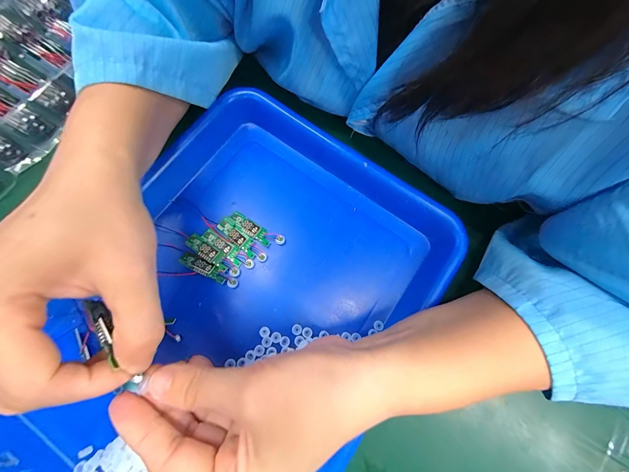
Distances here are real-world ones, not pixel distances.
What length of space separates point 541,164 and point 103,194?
0.236m

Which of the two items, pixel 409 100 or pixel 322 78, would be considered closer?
pixel 409 100

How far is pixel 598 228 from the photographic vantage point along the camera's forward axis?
0.148 metres

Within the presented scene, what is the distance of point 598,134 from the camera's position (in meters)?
0.130

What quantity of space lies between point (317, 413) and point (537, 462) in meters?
0.211

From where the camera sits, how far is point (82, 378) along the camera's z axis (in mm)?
111

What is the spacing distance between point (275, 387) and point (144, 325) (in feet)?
0.215

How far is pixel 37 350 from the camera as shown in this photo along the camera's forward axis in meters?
0.102

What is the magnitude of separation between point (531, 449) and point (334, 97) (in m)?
0.317

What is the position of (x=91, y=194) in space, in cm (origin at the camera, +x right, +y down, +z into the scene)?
(-10.4, -1.9, 12.5)

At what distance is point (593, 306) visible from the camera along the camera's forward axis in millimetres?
151

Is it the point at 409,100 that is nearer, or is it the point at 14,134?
the point at 409,100

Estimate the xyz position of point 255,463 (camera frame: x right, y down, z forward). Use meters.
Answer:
(-0.024, 0.094, 0.111)

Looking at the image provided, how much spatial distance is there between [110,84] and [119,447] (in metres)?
0.238

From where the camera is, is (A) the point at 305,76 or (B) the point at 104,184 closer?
(B) the point at 104,184

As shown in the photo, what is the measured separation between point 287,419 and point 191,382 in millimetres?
50

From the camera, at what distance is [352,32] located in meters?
0.173

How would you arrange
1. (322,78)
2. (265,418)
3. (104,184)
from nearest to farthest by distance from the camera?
(265,418)
(104,184)
(322,78)

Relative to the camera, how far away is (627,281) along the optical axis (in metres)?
0.145

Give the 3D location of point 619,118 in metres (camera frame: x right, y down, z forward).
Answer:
(0.138, -0.053, 0.121)

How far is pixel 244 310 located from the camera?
221 millimetres

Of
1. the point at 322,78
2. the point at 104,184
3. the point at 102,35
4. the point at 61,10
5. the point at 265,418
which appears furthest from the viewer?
the point at 61,10

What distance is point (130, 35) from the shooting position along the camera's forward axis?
0.166 metres
